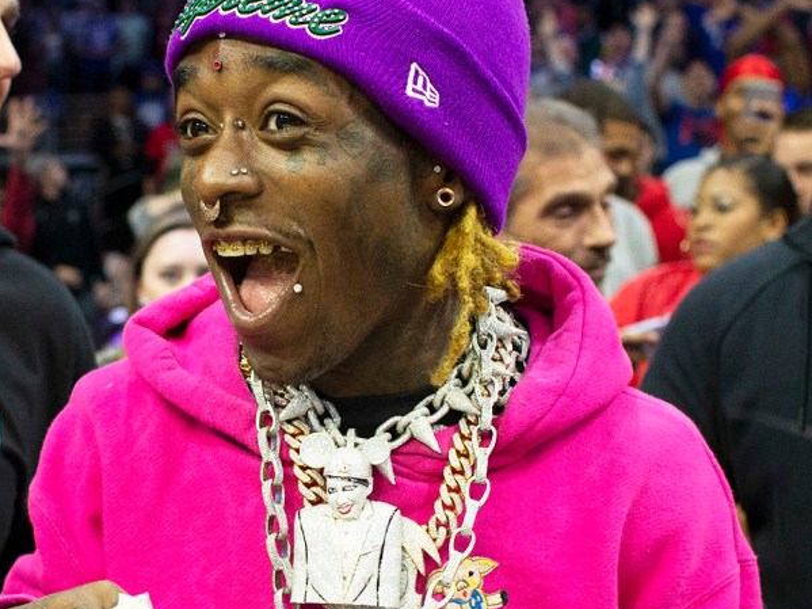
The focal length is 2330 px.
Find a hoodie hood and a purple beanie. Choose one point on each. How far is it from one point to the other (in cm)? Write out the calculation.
Hoodie hood: at (534, 404), depth ~ 128.6 cm
Purple beanie: at (388, 19), depth ~ 123.9 cm
Difference across the image ~ 21.9 cm
Depth difference = 128.6 - 123.9 = 4.7 cm
Total distance = sqrt(difference across the image**2 + depth difference**2) = sqrt(21.9**2 + 4.7**2) = 22.4 cm
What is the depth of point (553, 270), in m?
1.38
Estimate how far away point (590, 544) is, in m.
1.27
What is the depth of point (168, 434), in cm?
132.3
